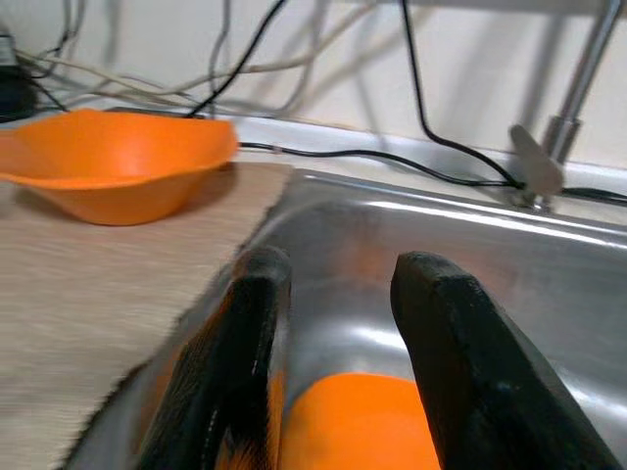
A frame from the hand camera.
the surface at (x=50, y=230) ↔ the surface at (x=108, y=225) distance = 3.6 centimetres.
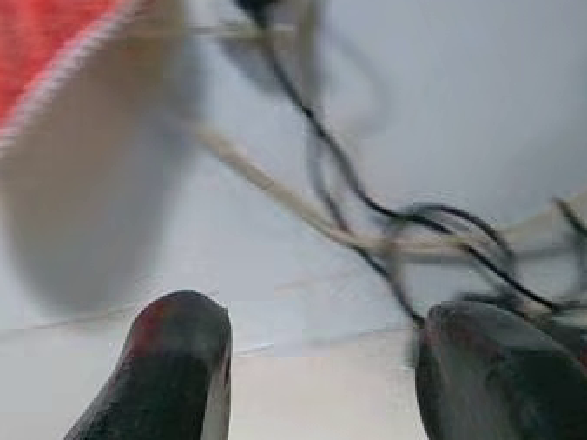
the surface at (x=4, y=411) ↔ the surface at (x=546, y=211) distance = 47.8 centimetres.
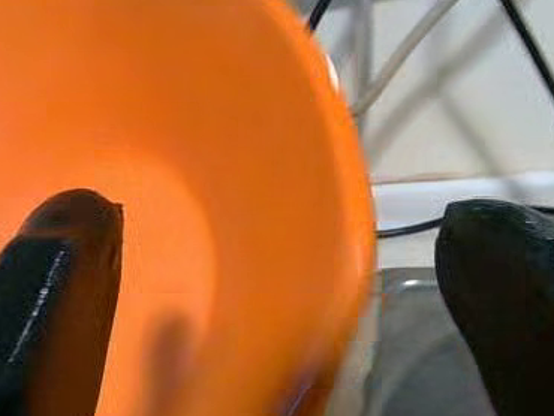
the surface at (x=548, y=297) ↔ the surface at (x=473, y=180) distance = 37.1 centimetres.
